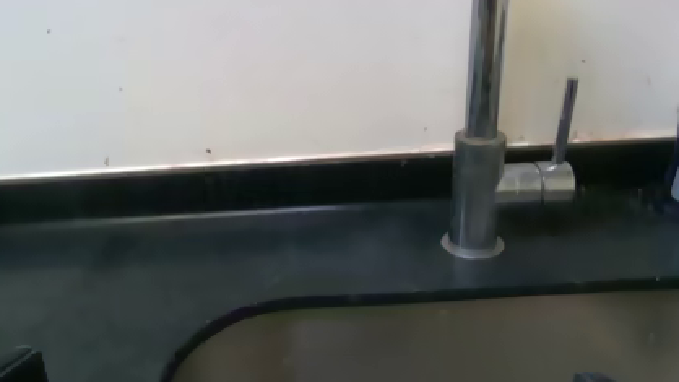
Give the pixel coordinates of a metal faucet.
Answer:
(486,67)

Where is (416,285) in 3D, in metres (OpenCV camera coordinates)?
(0.055, 0.068, 0.389)

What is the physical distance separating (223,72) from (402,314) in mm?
253

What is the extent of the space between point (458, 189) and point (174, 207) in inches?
10.30

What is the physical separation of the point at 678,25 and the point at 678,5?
16 mm

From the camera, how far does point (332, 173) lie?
1.592 feet

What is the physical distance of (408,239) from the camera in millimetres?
443

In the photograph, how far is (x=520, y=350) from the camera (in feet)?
1.325

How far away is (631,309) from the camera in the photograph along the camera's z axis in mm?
396

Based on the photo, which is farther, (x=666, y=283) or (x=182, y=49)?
(x=182, y=49)

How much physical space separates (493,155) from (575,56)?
16.3 centimetres

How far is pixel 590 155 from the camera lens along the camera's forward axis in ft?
1.613

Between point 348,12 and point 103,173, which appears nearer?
point 348,12

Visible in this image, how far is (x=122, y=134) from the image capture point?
477mm

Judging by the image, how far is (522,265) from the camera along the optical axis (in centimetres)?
40.5

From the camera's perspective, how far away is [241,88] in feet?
1.531

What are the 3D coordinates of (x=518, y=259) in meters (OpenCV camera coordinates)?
(0.136, 0.052, 0.414)

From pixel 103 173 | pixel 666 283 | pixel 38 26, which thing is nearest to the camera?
pixel 666 283
